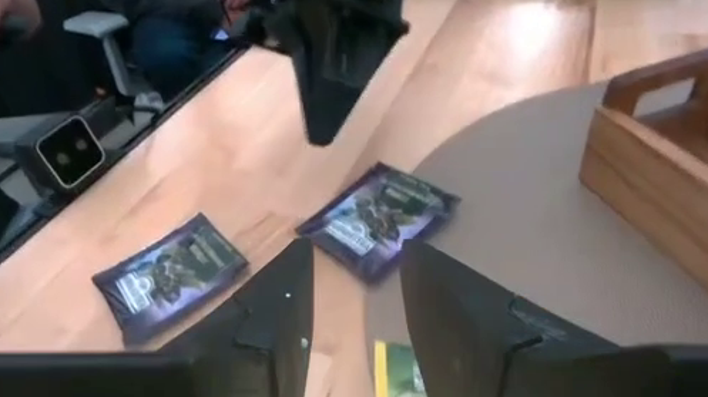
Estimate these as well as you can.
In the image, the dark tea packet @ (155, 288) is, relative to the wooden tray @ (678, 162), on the left.
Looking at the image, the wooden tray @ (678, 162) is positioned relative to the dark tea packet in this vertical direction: up.
